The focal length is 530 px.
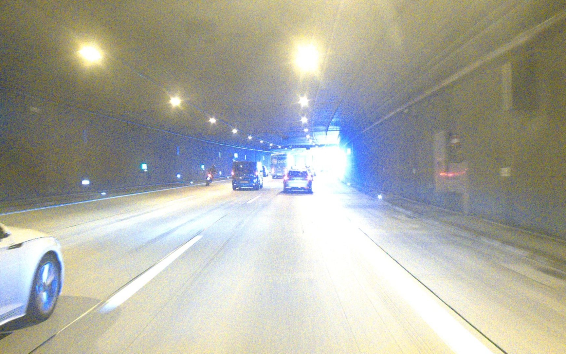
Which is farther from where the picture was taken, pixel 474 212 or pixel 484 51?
pixel 474 212

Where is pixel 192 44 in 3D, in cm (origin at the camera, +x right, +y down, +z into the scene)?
(-269, -377, 1585)

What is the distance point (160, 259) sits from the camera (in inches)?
353

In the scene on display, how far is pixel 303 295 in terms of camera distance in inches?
256

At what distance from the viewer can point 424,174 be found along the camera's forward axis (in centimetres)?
2108

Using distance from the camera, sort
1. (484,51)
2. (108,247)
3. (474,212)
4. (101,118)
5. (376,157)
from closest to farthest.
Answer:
(108,247) < (484,51) < (474,212) < (101,118) < (376,157)

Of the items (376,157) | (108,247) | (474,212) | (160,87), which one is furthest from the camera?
(376,157)

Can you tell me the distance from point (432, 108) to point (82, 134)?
17672 millimetres

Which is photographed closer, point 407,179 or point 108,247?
point 108,247

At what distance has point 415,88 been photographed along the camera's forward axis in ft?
65.8

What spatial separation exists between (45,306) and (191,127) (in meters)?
41.1

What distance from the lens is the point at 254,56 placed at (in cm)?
1775

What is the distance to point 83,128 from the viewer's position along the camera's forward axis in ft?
90.0

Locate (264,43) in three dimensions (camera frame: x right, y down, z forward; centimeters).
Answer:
(-57, -385, 1594)

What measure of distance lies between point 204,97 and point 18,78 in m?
9.44

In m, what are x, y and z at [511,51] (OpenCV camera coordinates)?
(5.38, -2.80, 12.28)

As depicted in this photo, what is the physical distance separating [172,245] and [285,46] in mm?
8127

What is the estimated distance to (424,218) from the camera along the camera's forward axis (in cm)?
1690

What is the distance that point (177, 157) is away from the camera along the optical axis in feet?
155

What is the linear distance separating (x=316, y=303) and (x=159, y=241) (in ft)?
18.8

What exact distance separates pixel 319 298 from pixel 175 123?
119ft

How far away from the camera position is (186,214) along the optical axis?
17.6 metres
